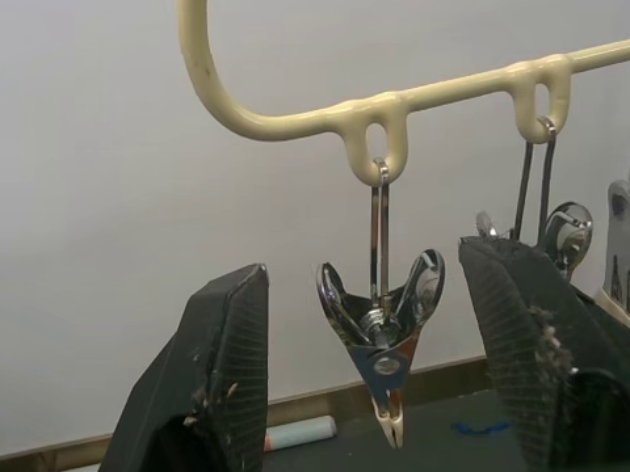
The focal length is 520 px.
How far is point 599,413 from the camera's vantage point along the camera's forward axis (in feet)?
0.212

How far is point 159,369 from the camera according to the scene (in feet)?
0.236

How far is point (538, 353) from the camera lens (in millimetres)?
69

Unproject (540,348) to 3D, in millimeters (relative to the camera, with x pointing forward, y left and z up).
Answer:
(68, -30, -15)

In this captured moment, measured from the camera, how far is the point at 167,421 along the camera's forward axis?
0.065m

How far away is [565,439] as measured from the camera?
0.067 metres

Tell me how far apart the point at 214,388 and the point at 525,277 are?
0.049 metres

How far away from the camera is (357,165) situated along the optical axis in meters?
0.142

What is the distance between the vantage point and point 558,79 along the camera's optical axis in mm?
183

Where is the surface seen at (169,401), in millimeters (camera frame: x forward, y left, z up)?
(67, 19, -21)

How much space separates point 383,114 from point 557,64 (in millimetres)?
85

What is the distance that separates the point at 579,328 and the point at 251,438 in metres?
0.050

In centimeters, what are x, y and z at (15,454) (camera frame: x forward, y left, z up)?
(92.2, 53.3, -38.9)

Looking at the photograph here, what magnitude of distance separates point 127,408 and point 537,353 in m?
0.055

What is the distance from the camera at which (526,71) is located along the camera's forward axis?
0.581 feet

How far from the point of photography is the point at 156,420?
6.5 cm

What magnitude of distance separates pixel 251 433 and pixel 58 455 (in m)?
1.003
